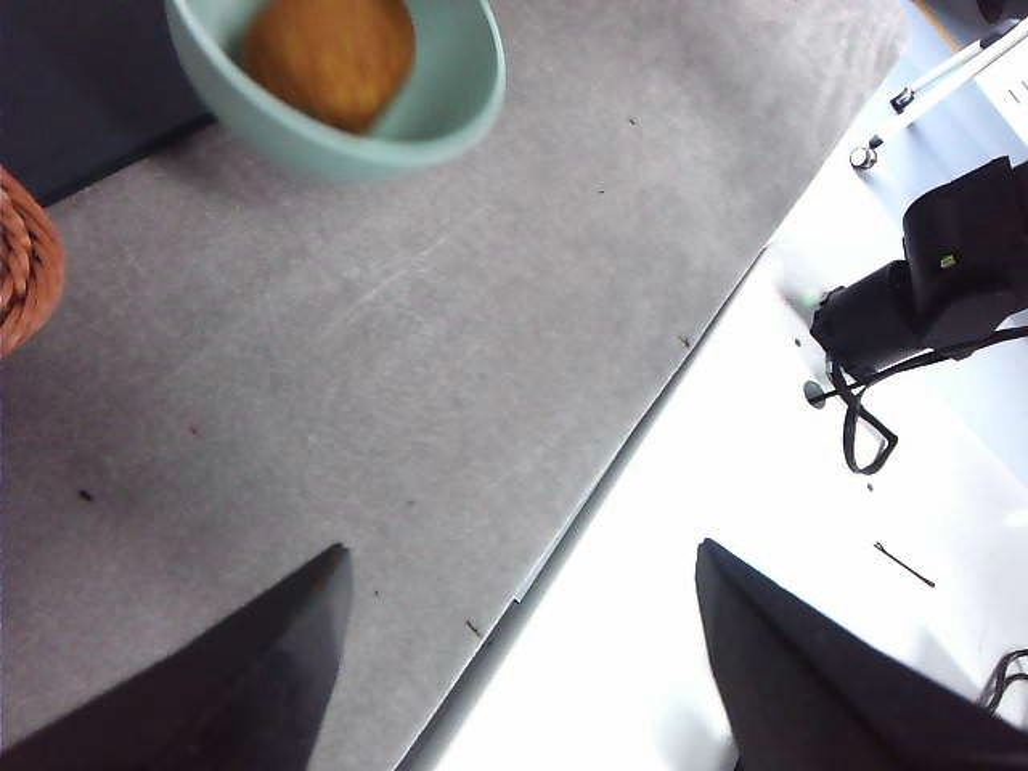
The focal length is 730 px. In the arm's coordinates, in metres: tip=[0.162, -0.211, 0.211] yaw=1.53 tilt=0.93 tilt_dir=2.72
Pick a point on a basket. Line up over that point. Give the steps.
Basket: at (29, 241)
Where the gripper would land: (307, 676)
Error right in the image ≈ -0.112 m
Error up in the image ≈ 0.113 m
Image right, in the arm's axes = (cos(yaw), sin(yaw)) = (cos(1.53), sin(1.53)) = (0.041, 0.999)
Image up, in the arm's axes = (-sin(yaw), cos(yaw)) = (-0.999, 0.041)
Move = error right × image right + error up × image up = -0.112 × (0.041, 0.999) + 0.113 × (-0.999, 0.041) = (-0.117, -0.107) m
Goal = tip + move = (0.162, -0.211) + (-0.117, -0.107) = (0.045, -0.318) m
Distance to move = √((-0.117)² + (-0.107)²) = 0.159 m
Lined up before the move (within 0.02 m)? 0.159 ≥ 0.02, so no
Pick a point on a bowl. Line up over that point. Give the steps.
Bowl: at (444, 111)
Where the gripper would land: (307, 676)
Error right in the image ≈ 0.018 m
Error up in the image ≈ 0.233 m
Image right, in the arm's axes = (cos(yaw), sin(yaw)) = (cos(1.53), sin(1.53)) = (0.041, 0.999)
Image up, in the arm's axes = (-sin(yaw), cos(yaw)) = (-0.999, 0.041)
Move = error right × image right + error up × image up = 0.018 × (0.041, 0.999) + 0.233 × (-0.999, 0.041) = (-0.232, 0.028) m
Goal = tip + move = (0.162, -0.211) + (-0.232, 0.028) = (-0.070, -0.183) m
Distance to move = √((-0.232)² + 0.028²) = 0.234 m
Lined up before the move (within 0.02 m)? 0.234 ≥ 0.02, so no
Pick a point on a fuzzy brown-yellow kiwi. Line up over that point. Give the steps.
Fuzzy brown-yellow kiwi: at (333, 57)
Where the gripper would land: (307, 676)
Error right in the image ≈ -0.034 m (measured in the arm's xy plane; from this camera angle, the point appears right of the landing spot)
Error up in the image ≈ 0.229 m
Image right, in the arm's axes = (cos(yaw), sin(yaw)) = (cos(1.53), sin(1.53)) = (0.041, 0.999)
Image up, in the arm's axes = (-sin(yaw), cos(yaw)) = (-0.999, 0.041)
Move = error right × image right + error up × image up = -0.034 × (0.041, 0.999) + 0.229 × (-0.999, 0.041) = (-0.230, -0.025) m
Goal = tip + move = (0.162, -0.211) + (-0.230, -0.025) = (-0.068, -0.236) m
Distance to move = √((-0.230)² + (-0.025)²) = 0.231 m
Lined up before the move (within 0.02 m)? 0.231 ≥ 0.02, so no
